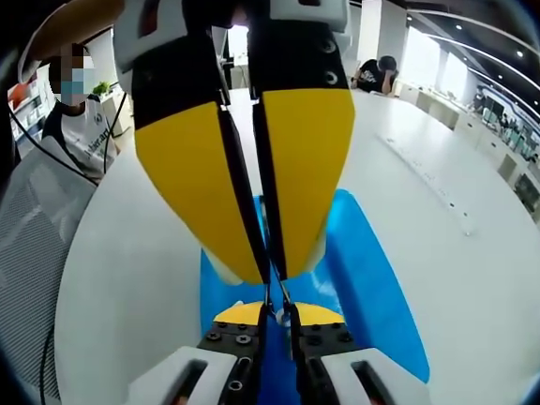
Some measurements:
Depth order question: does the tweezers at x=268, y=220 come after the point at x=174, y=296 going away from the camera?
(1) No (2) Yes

1

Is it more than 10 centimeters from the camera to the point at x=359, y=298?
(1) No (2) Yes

2

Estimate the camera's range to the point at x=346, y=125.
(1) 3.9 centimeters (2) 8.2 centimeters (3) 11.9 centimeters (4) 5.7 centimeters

1

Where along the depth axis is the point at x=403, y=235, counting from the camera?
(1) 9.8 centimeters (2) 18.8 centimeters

2

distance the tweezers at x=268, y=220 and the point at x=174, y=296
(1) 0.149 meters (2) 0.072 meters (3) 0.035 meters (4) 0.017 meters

1

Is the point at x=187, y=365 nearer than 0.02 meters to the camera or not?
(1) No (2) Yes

1

